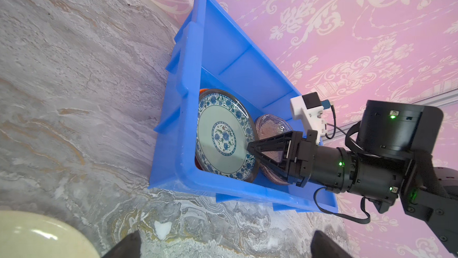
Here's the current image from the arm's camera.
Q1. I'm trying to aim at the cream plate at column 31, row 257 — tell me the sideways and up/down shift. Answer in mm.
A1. 138 millimetres to the left and 37 millimetres down to line up with the cream plate at column 31, row 257.

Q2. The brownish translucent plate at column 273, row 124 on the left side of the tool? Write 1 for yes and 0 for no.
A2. 0

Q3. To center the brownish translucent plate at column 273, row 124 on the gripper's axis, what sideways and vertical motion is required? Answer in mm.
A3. Aligning the claw with the brownish translucent plate at column 273, row 124 in the gripper frame takes 108 millimetres to the right and 62 millimetres down.

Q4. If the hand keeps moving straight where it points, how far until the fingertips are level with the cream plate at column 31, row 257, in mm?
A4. About 14 millimetres.

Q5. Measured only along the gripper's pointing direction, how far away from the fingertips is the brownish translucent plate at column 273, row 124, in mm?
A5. Looks like 310 millimetres.

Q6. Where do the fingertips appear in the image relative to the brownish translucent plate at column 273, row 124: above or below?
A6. The fingertips appear below the brownish translucent plate at column 273, row 124 in the image.

